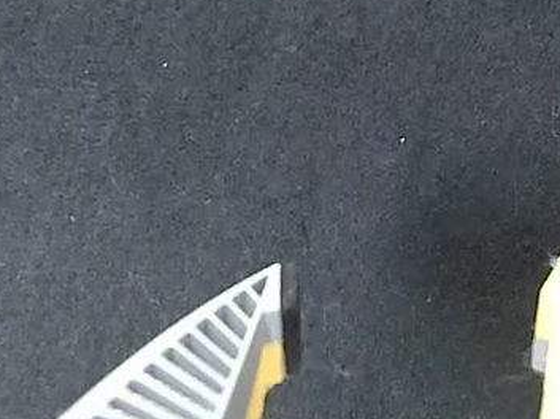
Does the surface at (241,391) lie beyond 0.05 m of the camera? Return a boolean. true
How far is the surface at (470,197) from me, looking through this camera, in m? 0.173
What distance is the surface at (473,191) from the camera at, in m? 0.173
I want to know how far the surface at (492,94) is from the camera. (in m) 0.171
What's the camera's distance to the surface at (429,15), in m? 0.172
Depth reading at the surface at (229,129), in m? 0.178
